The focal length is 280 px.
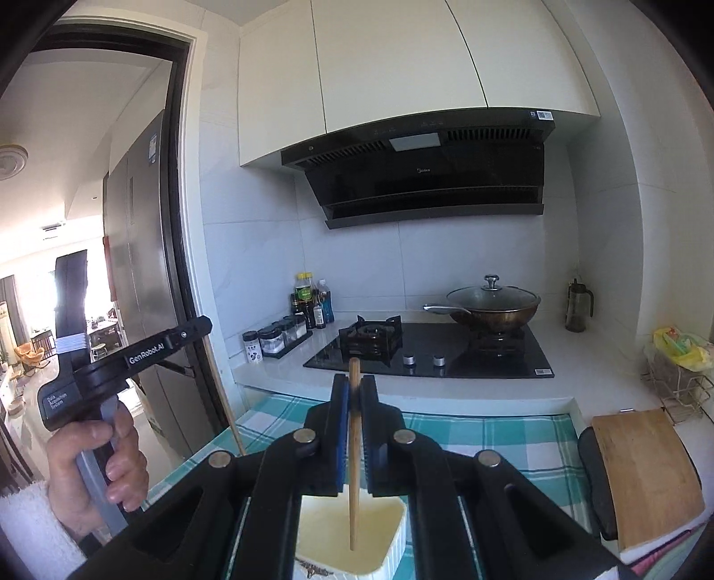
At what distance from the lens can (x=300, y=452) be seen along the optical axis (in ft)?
0.233

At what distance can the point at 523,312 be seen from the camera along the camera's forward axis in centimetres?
66.9

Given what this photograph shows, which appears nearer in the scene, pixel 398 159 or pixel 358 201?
pixel 398 159

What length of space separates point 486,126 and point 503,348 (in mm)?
661

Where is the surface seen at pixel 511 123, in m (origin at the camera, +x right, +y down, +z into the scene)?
(0.445, -0.519, 0.539)

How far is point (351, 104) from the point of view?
26.58 inches

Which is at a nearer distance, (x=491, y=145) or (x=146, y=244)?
(x=491, y=145)

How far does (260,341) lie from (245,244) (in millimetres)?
366

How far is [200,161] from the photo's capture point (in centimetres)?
71.6

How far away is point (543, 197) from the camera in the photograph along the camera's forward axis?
2.731ft

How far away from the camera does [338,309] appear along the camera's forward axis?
1.327 metres

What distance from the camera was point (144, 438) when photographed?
1615mm

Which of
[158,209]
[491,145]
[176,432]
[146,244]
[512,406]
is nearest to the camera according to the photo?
[512,406]

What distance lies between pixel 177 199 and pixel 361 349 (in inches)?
31.35

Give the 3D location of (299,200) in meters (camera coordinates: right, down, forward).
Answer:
(-0.260, -0.528, 1.256)

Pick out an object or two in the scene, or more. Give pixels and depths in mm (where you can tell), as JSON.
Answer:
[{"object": "wire basket", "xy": [674, 370]}, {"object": "lidded wok", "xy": [491, 304], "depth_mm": 705}, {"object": "cream ribbed utensil container", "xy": [393, 536], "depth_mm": 240}, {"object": "green checked cloth", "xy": [469, 433], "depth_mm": 531}, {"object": "gas hob", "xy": [429, 353]}, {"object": "wooden cutting board", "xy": [647, 473]}]

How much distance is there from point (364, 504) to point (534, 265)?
41.23 inches

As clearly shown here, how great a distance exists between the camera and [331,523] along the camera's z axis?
0.306 meters
